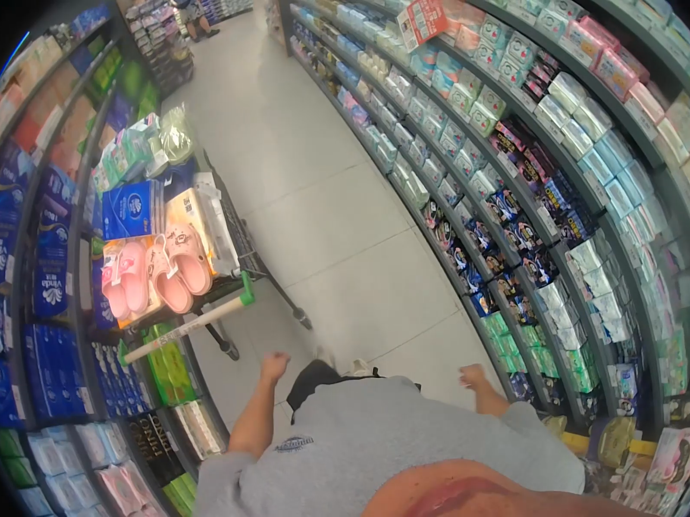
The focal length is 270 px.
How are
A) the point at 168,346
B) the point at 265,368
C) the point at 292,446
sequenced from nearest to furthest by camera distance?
the point at 292,446, the point at 265,368, the point at 168,346

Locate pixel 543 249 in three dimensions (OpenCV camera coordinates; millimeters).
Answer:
(755, -45, 813)

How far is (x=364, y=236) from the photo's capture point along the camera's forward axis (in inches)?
64.85

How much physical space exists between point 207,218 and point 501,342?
1414 mm

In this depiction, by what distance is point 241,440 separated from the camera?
0.35 metres

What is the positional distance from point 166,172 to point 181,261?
321mm

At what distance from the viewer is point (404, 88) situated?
1.07 m

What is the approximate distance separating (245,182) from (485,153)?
181.9cm

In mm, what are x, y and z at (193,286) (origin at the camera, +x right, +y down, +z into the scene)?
(-384, 67, 594)

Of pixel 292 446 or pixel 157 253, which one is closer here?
pixel 292 446

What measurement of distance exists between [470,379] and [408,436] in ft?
1.55

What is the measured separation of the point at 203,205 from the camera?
72.3cm

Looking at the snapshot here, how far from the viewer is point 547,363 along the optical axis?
86.2 centimetres

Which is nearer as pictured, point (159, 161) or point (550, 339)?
point (159, 161)

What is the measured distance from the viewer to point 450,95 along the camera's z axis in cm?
83.5

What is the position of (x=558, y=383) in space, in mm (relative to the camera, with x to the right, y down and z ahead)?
(988, 571, 835)

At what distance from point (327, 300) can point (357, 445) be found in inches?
52.15

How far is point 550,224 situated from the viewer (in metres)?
0.66

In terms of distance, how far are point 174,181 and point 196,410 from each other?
3.977ft

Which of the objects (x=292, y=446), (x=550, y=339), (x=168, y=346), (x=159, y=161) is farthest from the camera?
(x=168, y=346)

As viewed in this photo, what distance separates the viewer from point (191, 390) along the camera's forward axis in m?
1.19

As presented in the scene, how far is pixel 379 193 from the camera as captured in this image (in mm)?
1680

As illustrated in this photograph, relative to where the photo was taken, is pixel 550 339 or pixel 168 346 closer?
pixel 550 339
